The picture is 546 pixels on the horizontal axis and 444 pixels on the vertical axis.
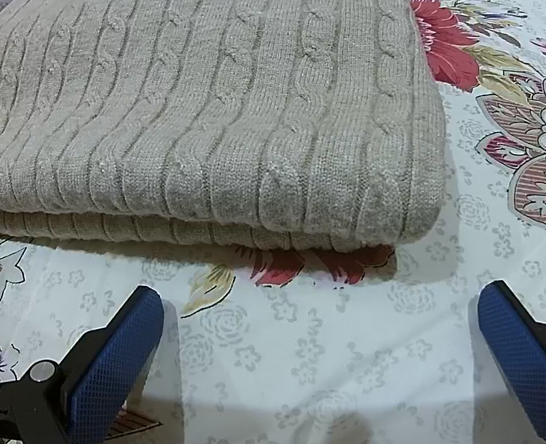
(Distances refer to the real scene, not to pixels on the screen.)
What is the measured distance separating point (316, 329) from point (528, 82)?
169mm

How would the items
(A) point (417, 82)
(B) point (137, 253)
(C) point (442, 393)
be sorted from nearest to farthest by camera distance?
(C) point (442, 393) → (A) point (417, 82) → (B) point (137, 253)

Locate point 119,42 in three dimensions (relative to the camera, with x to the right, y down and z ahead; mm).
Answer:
(-65, -71, 133)

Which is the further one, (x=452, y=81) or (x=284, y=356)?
(x=452, y=81)

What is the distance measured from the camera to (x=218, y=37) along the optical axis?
127 millimetres

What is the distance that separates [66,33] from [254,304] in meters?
0.139

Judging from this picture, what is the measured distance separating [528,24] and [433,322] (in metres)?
0.228

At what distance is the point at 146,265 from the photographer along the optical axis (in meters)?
0.125

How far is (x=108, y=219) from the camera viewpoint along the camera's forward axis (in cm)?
12.1

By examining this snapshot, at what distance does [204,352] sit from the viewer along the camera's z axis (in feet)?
0.344

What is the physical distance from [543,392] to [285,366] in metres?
0.066

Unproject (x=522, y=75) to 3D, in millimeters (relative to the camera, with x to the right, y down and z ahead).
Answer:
(133, -77, 161)

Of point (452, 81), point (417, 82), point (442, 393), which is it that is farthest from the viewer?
point (452, 81)

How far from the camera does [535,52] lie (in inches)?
6.85

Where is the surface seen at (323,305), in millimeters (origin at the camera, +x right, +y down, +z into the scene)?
(14, 25, 108)

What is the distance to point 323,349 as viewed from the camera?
100mm

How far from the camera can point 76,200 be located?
0.109 m

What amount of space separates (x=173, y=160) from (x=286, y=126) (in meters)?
0.033

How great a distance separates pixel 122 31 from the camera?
0.438ft

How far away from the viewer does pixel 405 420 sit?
0.279 ft

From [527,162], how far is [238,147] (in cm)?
11.7

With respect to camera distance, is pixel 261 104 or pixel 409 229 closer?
pixel 409 229

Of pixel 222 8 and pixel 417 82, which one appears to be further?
pixel 222 8
